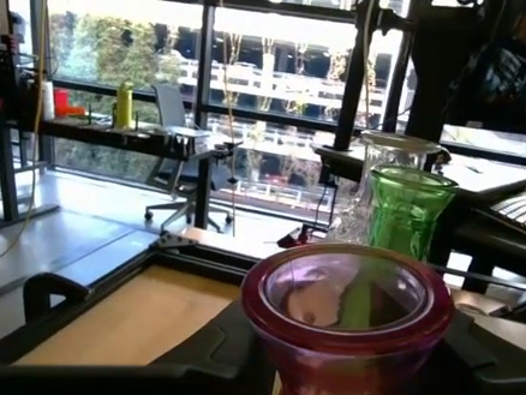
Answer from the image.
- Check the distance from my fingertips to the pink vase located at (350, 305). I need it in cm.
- About 1.8 cm.
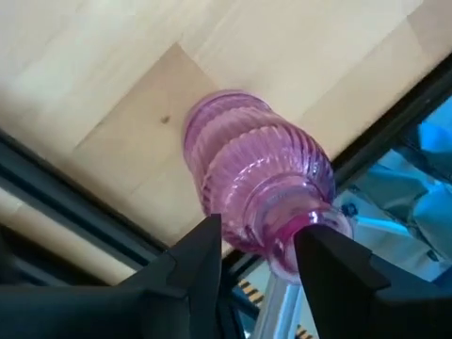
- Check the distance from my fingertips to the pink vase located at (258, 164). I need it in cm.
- About 3.3 cm.
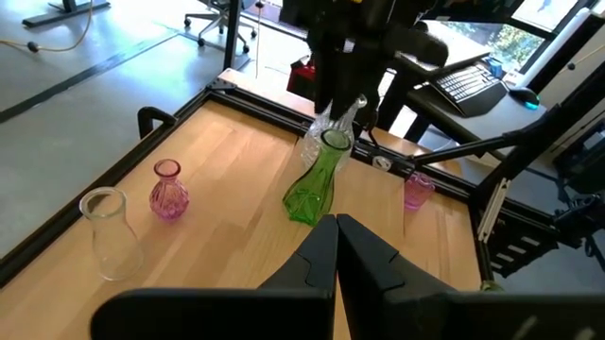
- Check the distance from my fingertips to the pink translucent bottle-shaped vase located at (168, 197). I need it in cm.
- About 43.3 cm.
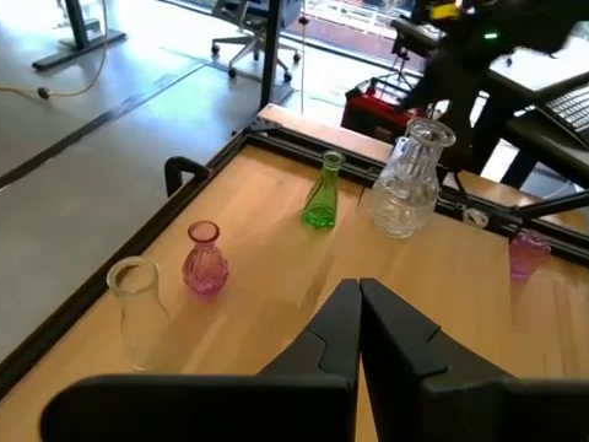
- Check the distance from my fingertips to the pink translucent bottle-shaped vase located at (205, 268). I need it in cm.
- About 42.5 cm.
